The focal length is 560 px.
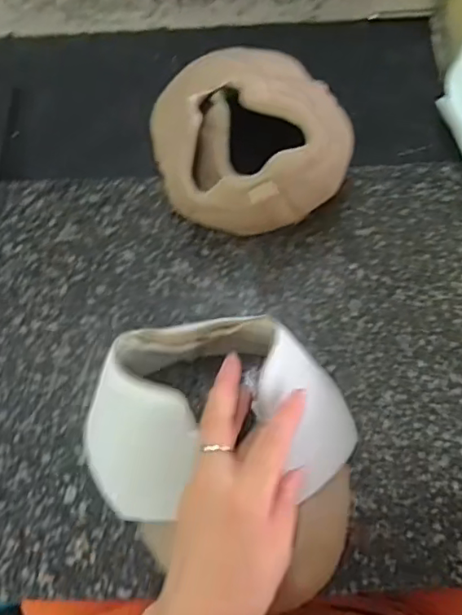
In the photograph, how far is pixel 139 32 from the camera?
1.974 ft

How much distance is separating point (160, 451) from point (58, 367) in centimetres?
13.4

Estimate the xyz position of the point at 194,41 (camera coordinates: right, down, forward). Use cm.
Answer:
(-4.0, -29.4, 60.1)

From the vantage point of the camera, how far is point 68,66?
57.5 centimetres

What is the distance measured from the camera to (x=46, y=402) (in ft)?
1.494

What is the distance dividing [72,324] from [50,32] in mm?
341

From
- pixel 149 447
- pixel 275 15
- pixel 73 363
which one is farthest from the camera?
pixel 275 15

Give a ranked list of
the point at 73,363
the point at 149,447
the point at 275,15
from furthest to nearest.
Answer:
the point at 275,15 > the point at 73,363 > the point at 149,447

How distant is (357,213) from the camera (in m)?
0.491

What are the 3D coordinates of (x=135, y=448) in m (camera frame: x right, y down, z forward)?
(-0.065, 0.097, 0.392)

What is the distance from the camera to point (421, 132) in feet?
1.735

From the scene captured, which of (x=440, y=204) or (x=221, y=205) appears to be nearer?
(x=221, y=205)

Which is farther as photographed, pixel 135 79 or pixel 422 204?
pixel 135 79

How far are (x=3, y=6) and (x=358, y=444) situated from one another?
0.547 meters

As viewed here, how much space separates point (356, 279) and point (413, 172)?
0.122 meters

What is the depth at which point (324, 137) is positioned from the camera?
1.327 ft

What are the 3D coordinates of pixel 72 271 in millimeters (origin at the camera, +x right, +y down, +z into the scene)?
(-139, -32, 493)

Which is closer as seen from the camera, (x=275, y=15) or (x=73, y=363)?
(x=73, y=363)

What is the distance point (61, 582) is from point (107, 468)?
87mm

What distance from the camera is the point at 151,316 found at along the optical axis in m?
0.474

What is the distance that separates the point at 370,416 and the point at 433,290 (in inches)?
4.79

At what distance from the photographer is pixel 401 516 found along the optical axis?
0.409 meters

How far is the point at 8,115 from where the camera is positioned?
0.552 metres
